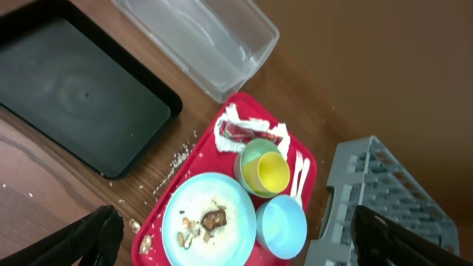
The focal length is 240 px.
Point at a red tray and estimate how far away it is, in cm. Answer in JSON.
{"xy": [250, 109], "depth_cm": 56.9}
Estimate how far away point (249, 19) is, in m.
0.543
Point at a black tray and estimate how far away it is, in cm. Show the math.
Location: (79, 89)
Edges: (36, 128), (113, 40)
Apparent span = sqrt((113 - 36)^2 + (128 - 40)^2) = 117 px
Actual span ≈ 18.2 cm
Depth = focal length * actual span / apparent span = 240 * 18.2 / 117 = 37.3 cm
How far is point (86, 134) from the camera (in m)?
0.375
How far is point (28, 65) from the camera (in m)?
0.360
